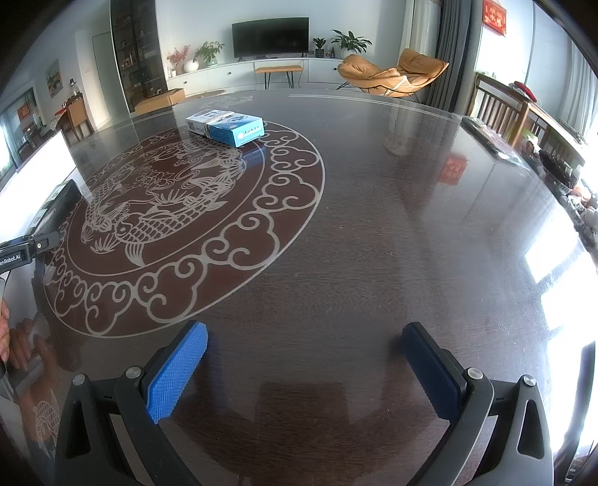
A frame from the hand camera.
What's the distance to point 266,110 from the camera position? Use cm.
29.8 centimeters
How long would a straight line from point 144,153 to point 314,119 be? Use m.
0.240 meters
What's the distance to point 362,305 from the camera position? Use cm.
11.6 centimeters
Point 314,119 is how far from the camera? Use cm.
26.9 centimeters
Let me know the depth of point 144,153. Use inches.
9.4 inches
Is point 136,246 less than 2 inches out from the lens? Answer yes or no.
no
